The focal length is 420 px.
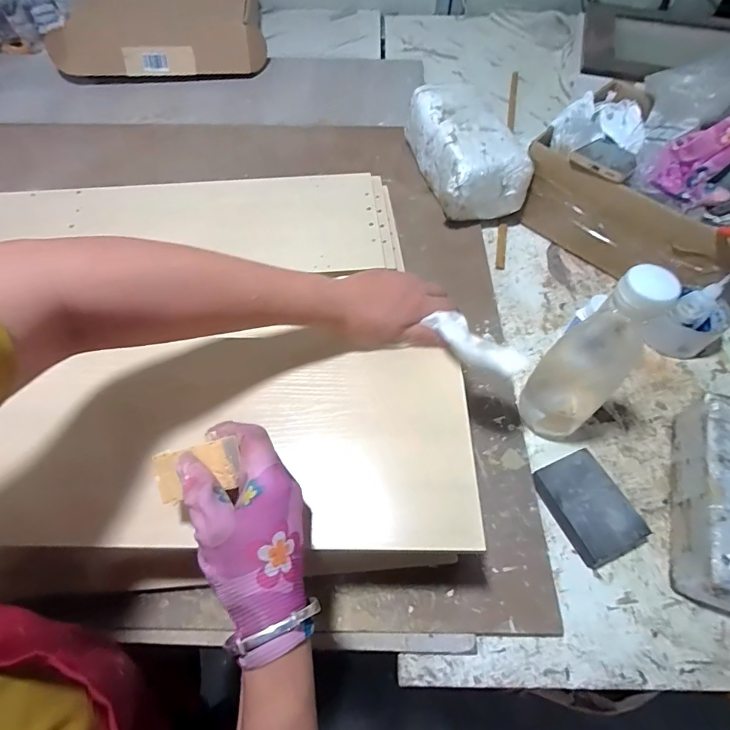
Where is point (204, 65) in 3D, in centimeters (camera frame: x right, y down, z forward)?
(-33.7, -62.8, 88.2)

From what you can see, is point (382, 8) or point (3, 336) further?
point (382, 8)

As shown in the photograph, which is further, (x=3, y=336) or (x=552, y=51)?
(x=552, y=51)

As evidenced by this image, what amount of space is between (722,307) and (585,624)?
0.424m

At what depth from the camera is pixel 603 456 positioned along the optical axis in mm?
481

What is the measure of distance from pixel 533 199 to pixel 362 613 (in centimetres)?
60.8

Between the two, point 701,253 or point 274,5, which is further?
point 274,5

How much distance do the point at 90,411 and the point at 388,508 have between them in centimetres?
27.6

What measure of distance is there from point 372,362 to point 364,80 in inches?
31.89

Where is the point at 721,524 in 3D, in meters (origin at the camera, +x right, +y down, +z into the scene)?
(0.325, 0.146, 0.384)

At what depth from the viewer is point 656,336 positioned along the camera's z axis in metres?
0.548

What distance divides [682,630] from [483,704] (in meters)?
0.910

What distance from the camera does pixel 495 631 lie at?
0.380m

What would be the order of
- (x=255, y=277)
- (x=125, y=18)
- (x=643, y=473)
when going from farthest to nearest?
(x=125, y=18), (x=643, y=473), (x=255, y=277)

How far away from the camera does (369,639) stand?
37.9 centimetres

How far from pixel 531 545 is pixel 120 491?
37.8 centimetres

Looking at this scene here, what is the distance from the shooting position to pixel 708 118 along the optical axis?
0.602 metres

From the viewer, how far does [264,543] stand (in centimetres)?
25.8

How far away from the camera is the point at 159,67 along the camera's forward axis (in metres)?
0.879

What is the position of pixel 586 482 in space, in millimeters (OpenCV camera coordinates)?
(233, 124, 442)

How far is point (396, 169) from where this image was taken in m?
0.737

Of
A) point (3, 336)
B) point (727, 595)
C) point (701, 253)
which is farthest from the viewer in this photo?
point (701, 253)

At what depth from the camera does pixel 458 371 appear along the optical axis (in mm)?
401
